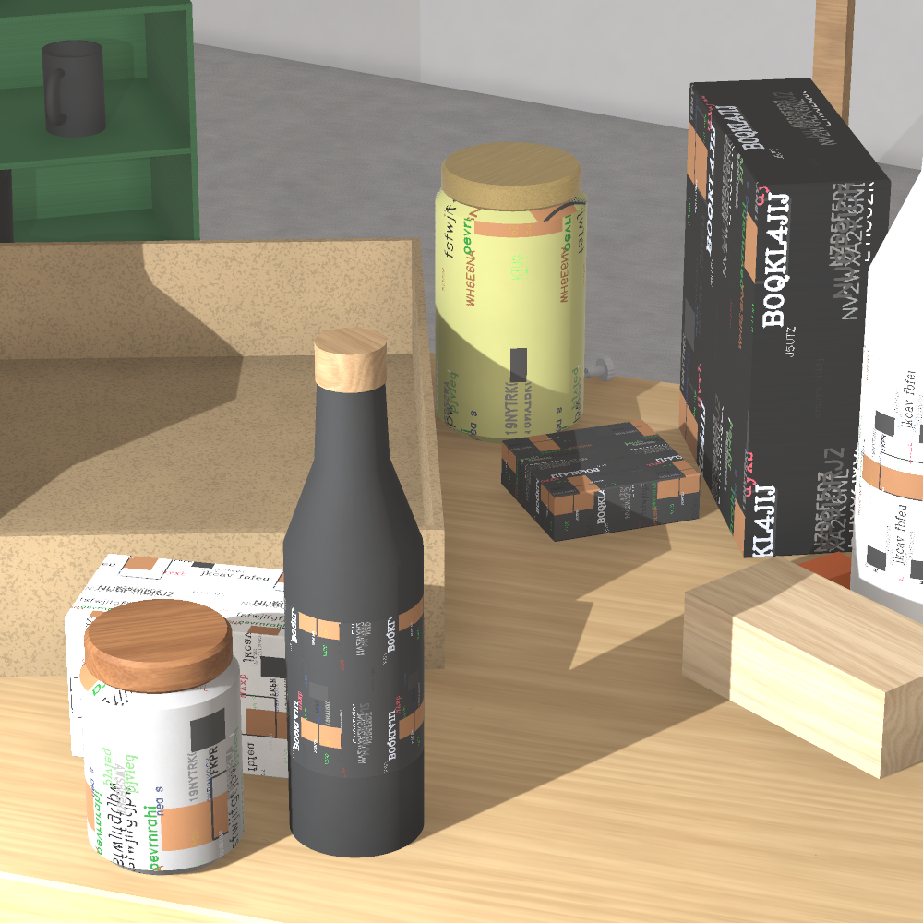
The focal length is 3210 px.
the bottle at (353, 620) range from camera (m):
1.35
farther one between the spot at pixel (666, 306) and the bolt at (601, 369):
spot at pixel (666, 306)
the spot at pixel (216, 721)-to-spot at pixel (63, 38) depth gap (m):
2.43
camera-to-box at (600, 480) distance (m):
1.70
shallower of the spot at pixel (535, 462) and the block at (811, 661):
block at (811, 661)
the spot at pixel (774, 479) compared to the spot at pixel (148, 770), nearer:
spot at pixel (148, 770)
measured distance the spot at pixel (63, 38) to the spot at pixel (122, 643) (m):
2.52
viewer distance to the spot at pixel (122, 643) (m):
1.36
